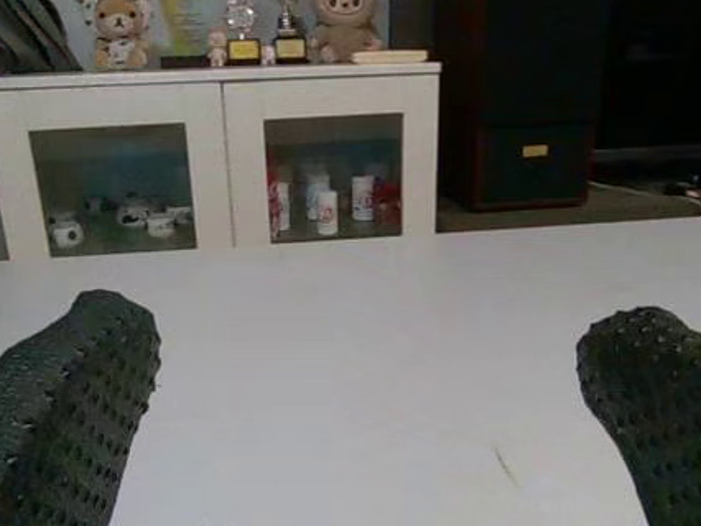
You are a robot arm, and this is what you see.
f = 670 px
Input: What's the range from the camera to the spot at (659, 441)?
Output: About 0.089 m.
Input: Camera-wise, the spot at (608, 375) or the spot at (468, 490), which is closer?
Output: The spot at (608, 375).
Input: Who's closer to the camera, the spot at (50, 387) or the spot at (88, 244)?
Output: The spot at (50, 387).
